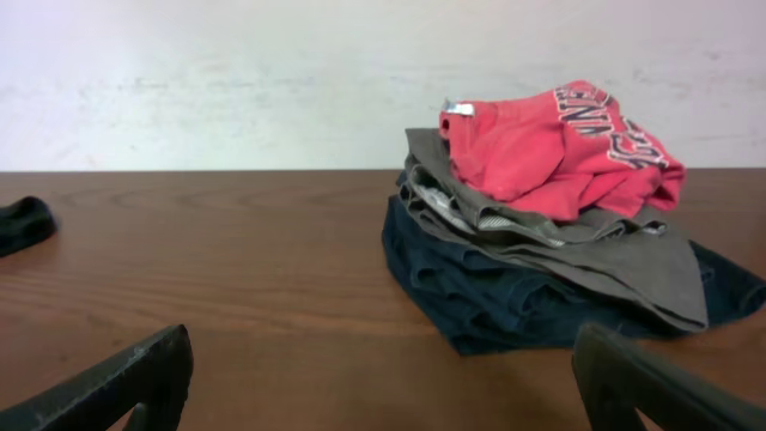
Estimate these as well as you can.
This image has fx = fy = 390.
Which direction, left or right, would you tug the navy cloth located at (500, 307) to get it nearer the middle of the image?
left
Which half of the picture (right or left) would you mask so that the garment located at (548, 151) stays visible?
left
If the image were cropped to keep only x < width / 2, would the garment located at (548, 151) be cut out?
yes
